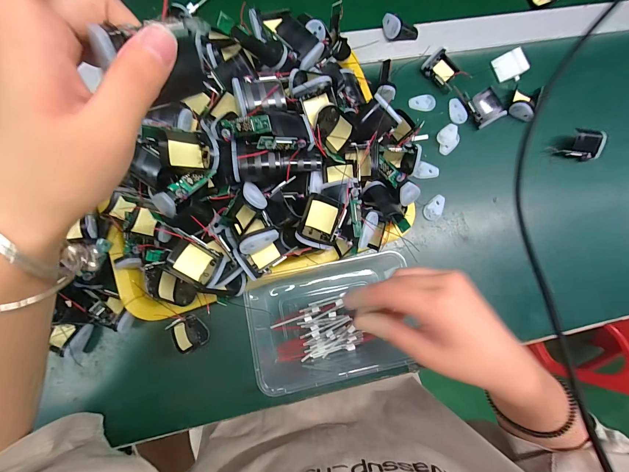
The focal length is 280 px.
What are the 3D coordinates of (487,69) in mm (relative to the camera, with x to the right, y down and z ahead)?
(243, -234, 395)

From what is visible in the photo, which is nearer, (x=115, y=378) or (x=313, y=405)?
(x=115, y=378)

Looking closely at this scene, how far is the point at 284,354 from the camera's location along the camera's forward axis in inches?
12.31

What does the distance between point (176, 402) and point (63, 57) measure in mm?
322

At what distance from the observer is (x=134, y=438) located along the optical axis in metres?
0.289

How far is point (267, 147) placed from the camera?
0.232 meters

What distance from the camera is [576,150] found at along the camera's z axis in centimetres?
37.2

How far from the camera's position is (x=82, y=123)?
4.34 inches

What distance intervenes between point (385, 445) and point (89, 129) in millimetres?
315

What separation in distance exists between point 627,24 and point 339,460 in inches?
27.56

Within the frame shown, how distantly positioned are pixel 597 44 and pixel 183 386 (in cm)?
71.4

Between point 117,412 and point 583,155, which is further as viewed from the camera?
point 583,155

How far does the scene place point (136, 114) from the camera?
0.121 m

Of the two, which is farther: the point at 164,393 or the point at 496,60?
the point at 496,60

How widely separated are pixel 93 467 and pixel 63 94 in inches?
9.65

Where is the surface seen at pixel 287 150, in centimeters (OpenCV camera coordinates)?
(-2.3, -7.4, 24.3)

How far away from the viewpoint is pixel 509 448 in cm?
26.4

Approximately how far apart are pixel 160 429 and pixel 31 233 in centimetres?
26.9

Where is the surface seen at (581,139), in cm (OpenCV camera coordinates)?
(34.5, -12.4, 36.3)

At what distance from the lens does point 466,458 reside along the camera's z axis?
24.0 cm

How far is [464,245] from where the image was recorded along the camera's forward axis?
0.354 meters

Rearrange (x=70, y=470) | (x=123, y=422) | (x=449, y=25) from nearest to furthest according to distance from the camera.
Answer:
(x=70, y=470)
(x=123, y=422)
(x=449, y=25)

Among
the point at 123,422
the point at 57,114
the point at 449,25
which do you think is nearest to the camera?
the point at 57,114
